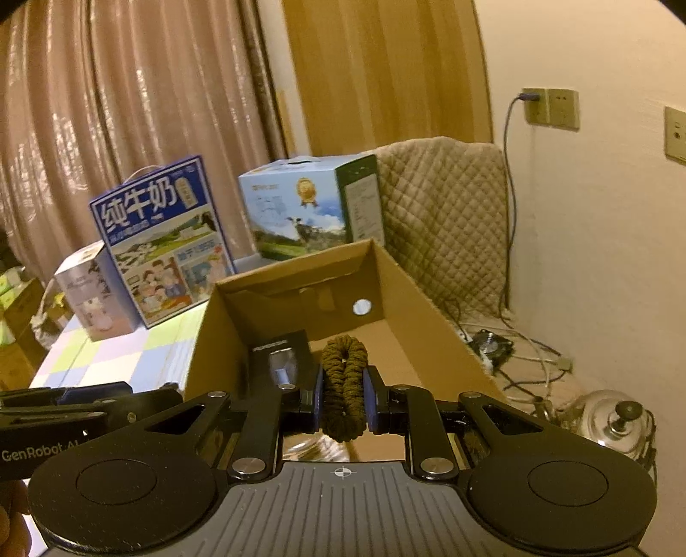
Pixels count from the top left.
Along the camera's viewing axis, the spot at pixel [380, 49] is 573 millimeters out.
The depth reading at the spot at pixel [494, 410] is 80 millimeters.
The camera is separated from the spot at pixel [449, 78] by 635 millimeters.
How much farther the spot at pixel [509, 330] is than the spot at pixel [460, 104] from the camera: 144 millimeters.
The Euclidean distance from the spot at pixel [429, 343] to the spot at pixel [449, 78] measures 707 millimeters.
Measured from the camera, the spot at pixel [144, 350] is 503 millimeters away.
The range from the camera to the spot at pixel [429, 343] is 291 millimeters.
